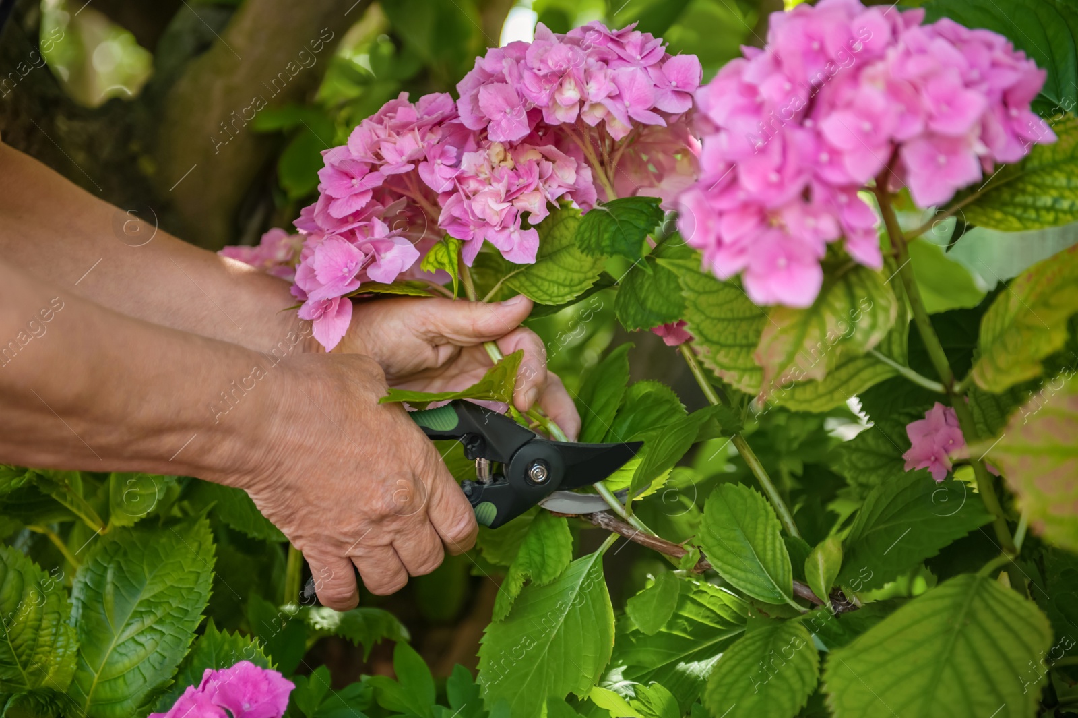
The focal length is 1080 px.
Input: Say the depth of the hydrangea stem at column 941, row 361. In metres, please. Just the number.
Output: 0.377
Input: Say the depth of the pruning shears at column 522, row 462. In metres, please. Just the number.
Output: 0.484
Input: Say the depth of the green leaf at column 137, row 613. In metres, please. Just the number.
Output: 0.551
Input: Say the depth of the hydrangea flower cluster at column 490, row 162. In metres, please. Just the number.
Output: 0.471
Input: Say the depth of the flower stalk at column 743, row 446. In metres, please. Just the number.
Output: 0.496
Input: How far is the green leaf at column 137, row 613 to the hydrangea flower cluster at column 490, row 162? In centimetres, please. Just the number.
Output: 29.5
